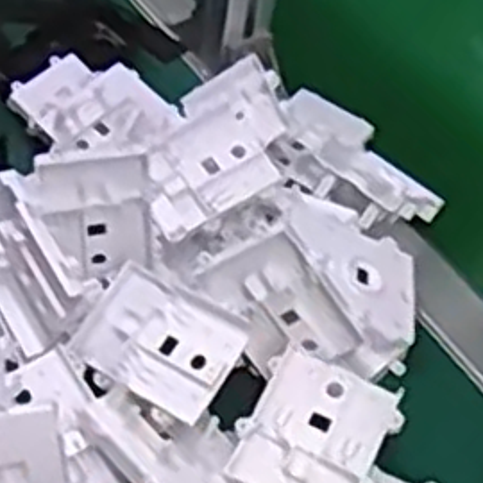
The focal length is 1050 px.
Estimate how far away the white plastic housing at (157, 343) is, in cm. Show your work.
Opposite edges: (87, 315), (224, 384)
True span ≈ 8.1 cm
Apparent span = √((224 − 87)² + (384 − 315)²) = 153 px
Depth = focal length × true span / apparent span = 1050 × 8.1 / 153 = 55.6 cm
